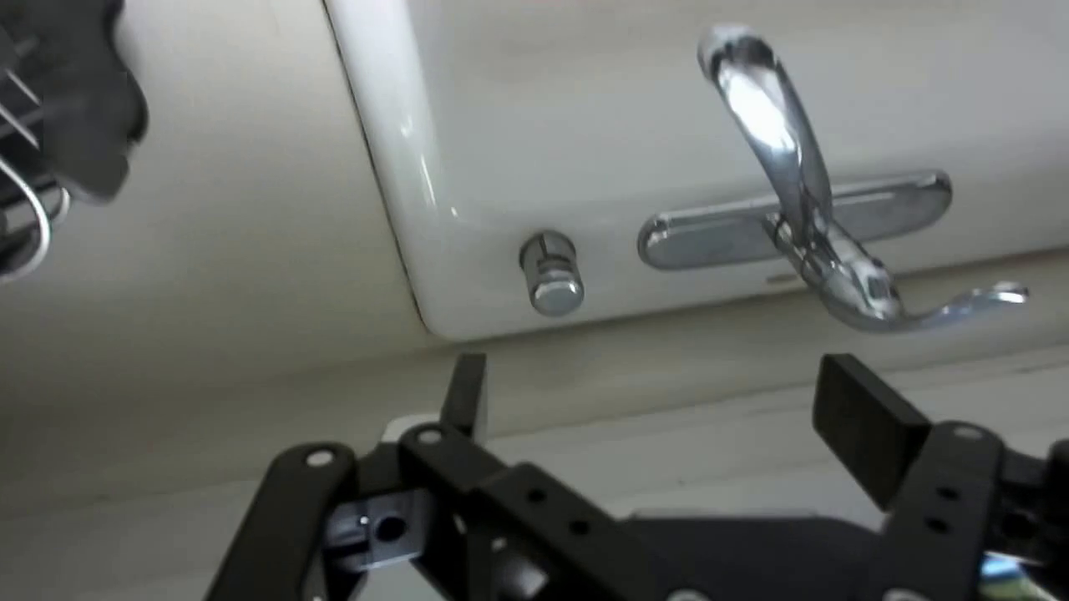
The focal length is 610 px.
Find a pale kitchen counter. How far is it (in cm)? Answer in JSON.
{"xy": [250, 216], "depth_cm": 43.6}
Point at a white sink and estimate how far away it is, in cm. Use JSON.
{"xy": [585, 92], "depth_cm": 40.9}
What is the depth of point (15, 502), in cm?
47.4
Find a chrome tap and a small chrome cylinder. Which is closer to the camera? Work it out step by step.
Chrome tap: pixel (803, 201), depth ≈ 35.0 cm
Small chrome cylinder: pixel (553, 275), depth ≈ 44.3 cm
Compare the depths: 35.0 < 44.3
Answer: chrome tap
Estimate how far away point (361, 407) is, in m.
0.509
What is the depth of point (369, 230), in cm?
45.5
